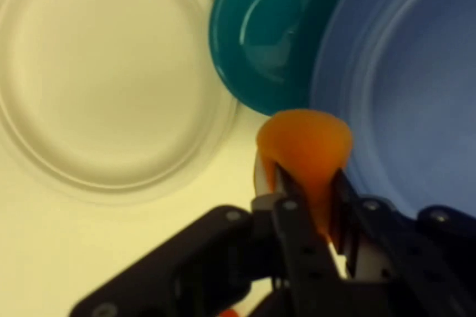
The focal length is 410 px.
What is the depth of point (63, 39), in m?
0.272
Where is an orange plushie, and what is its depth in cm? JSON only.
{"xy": [306, 143], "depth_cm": 14.8}
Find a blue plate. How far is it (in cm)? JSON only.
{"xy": [448, 78], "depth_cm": 22.4}
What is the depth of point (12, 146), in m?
0.288
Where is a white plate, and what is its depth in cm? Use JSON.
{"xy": [111, 106], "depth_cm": 27.8}
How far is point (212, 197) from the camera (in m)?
0.282
